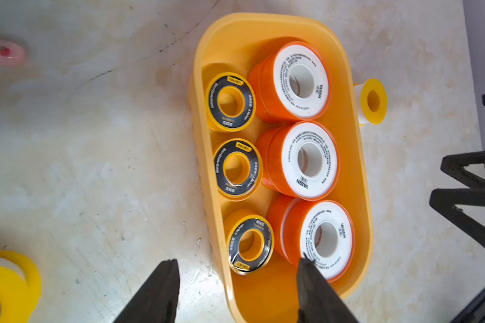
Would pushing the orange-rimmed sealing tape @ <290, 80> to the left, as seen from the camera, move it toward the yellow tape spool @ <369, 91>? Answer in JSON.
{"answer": "no"}
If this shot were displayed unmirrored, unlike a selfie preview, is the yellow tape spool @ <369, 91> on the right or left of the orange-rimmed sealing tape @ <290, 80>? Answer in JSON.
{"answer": "right"}
